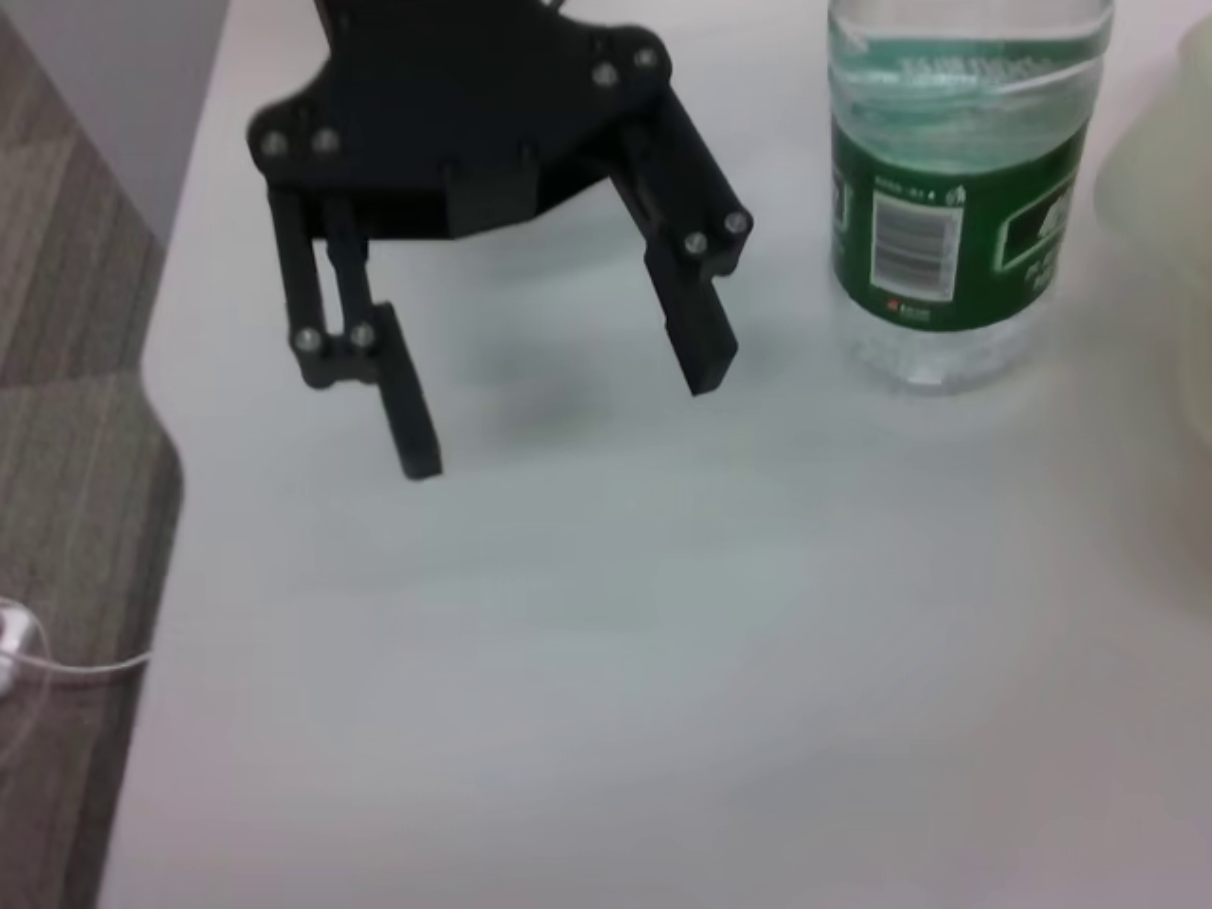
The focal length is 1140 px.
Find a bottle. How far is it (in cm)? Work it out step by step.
Position in the image: (961, 95)
Opposite edges: (834, 196), (1070, 196)
Apparent size = 1070 - 834 = 236 px
True size ≈ 5.4 cm
Distance = focal length * true size / apparent size = 1140 * 5.4 / 236 = 26.1 cm
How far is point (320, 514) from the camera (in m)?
0.329
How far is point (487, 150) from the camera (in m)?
0.235
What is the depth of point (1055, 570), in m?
0.286
